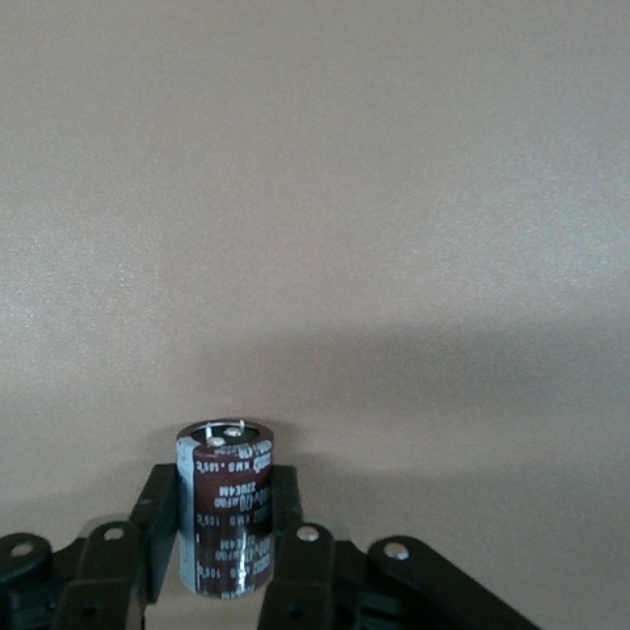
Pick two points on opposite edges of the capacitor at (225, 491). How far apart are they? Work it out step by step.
Real size ≈ 5.3 cm
Edge pixels: (225, 419), (225, 599)
Apparent size = 599 − 419 = 180 px
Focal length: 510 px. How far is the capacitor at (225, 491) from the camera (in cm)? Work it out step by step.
Depth = focal length × real size / apparent size = 510 × 5.3 / 180 = 15.0 cm
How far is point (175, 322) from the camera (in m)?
0.18
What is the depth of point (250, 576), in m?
0.15
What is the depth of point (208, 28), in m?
0.18
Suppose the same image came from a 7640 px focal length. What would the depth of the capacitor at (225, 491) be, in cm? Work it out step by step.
Depth = focal length × real size / apparent size = 7640 × 5.3 / 180 = 225.0 cm
